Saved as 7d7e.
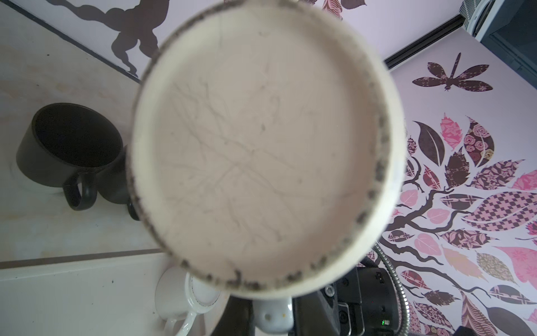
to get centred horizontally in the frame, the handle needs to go right.
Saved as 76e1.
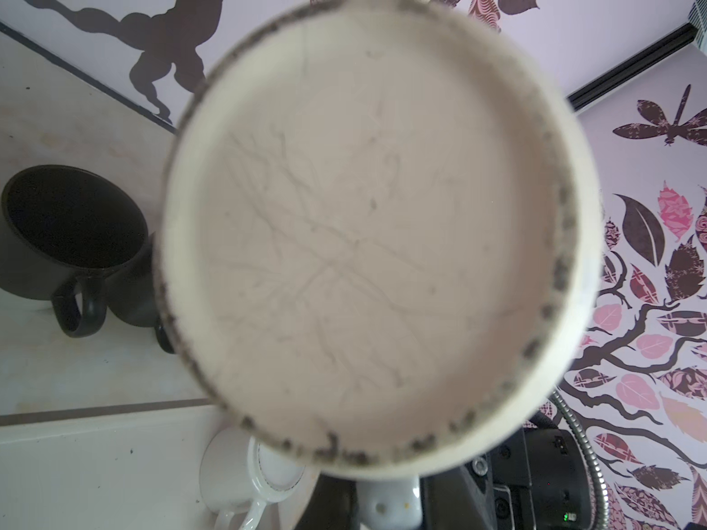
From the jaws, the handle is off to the left as seen in the photo.
